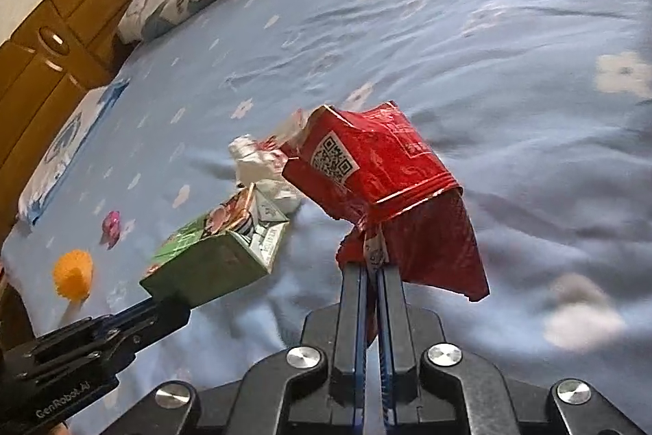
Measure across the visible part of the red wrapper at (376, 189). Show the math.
True size ≈ 6.9 cm
Edges: (324, 105), (439, 288)
Size in pixels = √((439 − 324)² + (288 − 105)²) = 216 px
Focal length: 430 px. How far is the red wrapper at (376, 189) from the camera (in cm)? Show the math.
Depth = focal length × true size ÷ size in pixels = 430 × 6.9 ÷ 216 = 13.7 cm
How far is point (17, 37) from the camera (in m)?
1.30
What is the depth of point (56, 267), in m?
0.50
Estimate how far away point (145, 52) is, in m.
1.47
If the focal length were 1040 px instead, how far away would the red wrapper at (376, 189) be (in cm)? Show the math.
Depth = focal length × true size ÷ size in pixels = 1040 × 6.9 ÷ 216 = 33.2 cm
